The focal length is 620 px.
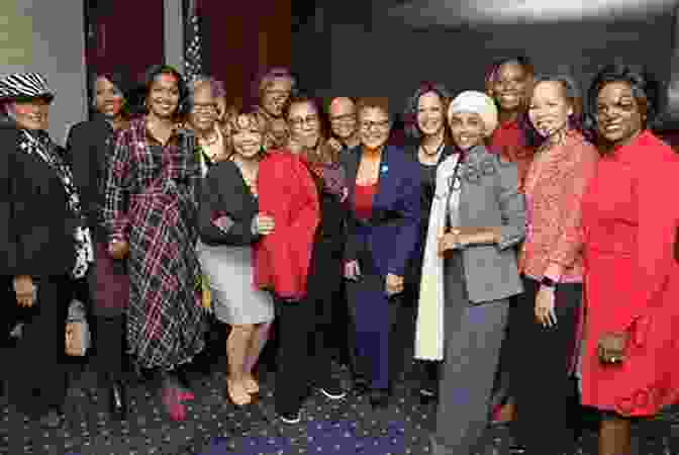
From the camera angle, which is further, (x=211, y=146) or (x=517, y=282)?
(x=211, y=146)

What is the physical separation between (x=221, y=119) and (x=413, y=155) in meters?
0.94

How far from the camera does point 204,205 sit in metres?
2.65

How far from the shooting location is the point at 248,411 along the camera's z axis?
2898mm

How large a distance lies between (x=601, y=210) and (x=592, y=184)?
0.11m

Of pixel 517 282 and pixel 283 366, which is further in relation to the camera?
pixel 283 366

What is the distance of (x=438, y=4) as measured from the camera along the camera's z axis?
4219mm

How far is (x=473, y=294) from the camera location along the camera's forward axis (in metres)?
2.25

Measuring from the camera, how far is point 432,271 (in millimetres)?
2588

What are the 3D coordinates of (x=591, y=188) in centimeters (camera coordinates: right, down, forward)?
(85, -13, 209)

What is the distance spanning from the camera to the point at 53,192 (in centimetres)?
261

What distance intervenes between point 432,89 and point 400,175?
1.46ft

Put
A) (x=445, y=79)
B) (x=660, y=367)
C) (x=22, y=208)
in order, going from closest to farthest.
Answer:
(x=660, y=367), (x=22, y=208), (x=445, y=79)

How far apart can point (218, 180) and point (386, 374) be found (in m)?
1.18

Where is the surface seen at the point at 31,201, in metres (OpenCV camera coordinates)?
(-1.27, -0.11, 2.55)

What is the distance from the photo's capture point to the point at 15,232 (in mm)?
2545

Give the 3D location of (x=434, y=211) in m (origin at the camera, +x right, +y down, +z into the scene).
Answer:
(0.38, -0.06, 2.47)

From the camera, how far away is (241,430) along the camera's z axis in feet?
8.96

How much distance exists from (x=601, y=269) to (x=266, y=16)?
3610mm

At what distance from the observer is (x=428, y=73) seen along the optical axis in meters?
4.27

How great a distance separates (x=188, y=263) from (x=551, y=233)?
1518mm

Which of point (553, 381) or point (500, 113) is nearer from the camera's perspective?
point (553, 381)

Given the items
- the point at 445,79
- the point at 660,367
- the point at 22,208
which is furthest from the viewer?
the point at 445,79
